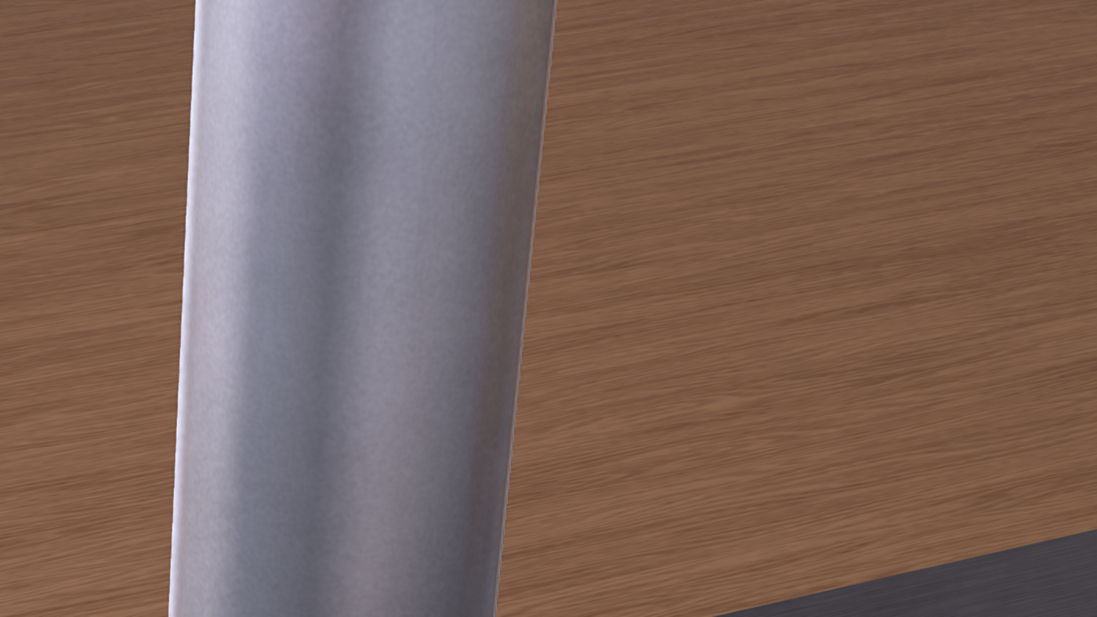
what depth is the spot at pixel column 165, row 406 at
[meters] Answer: 2.34m
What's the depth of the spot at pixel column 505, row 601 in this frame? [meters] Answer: 1.98m
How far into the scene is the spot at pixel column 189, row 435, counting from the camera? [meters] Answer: 0.29m
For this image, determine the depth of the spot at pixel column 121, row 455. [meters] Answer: 2.25m
